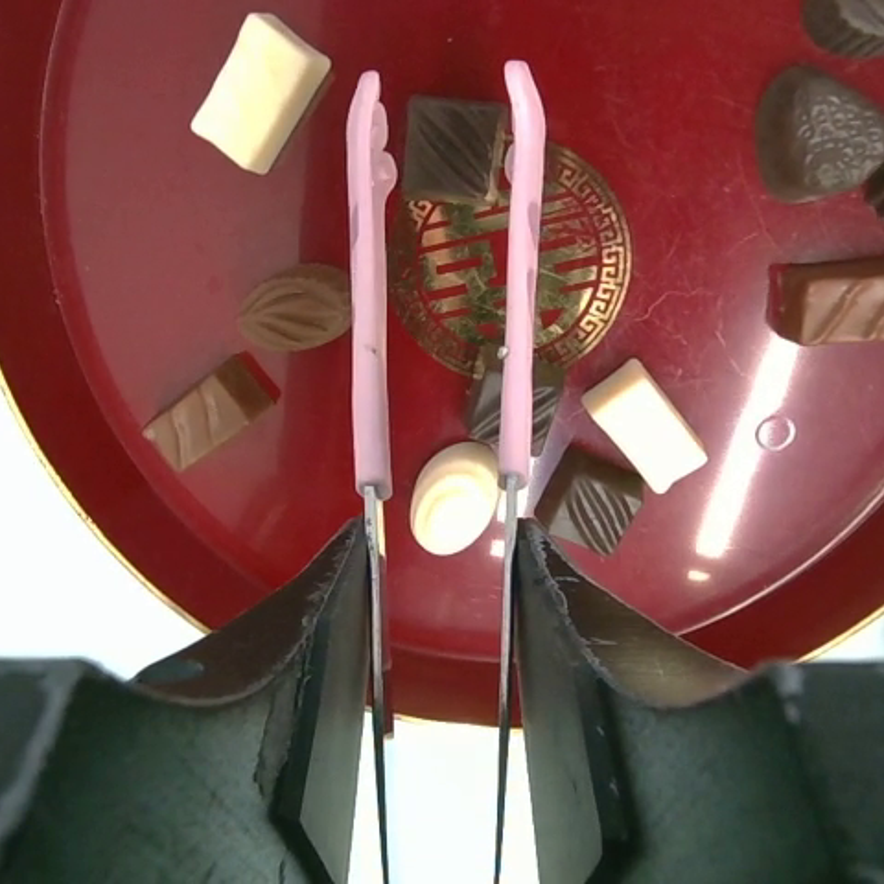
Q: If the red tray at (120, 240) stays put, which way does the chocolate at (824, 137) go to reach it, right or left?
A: left
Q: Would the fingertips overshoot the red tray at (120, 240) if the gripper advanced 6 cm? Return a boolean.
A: false
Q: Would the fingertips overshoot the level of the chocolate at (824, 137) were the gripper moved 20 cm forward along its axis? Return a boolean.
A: true
